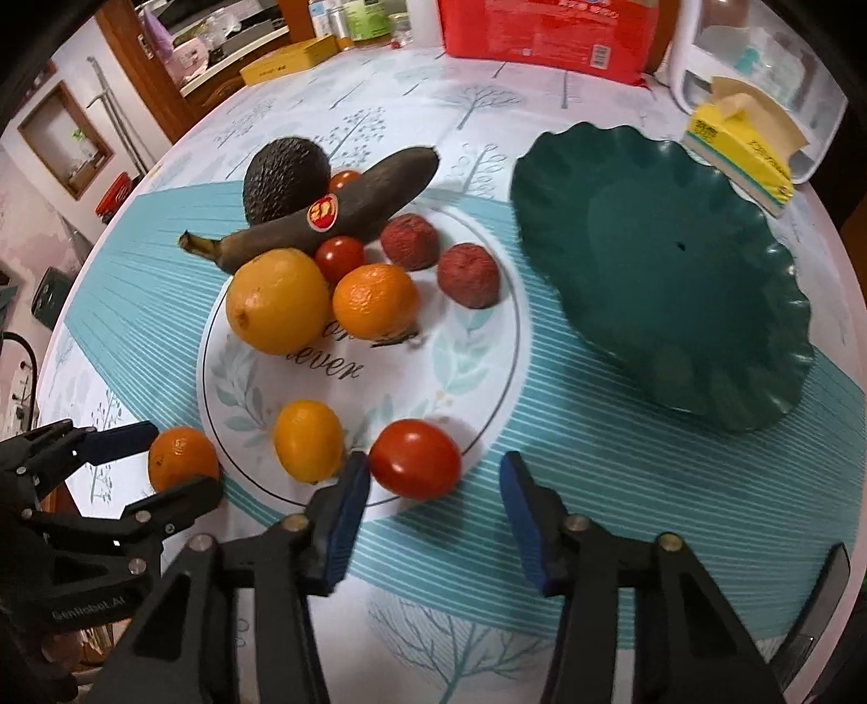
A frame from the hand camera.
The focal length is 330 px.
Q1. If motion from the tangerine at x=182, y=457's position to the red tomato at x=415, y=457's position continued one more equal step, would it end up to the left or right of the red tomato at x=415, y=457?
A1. Right.

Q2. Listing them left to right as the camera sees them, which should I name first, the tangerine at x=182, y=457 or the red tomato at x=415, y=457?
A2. The tangerine.

